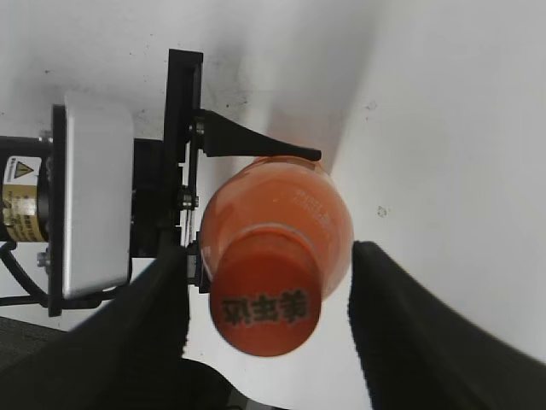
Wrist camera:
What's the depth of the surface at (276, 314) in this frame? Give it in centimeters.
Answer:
That's 9.8 cm.
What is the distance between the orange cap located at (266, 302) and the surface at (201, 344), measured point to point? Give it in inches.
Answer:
Estimated: 11.7 in.
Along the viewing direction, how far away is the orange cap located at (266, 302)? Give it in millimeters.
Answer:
The depth is 98 mm.
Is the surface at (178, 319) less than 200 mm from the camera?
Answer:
yes
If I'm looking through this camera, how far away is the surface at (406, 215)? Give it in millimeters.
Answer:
Approximately 340 mm.
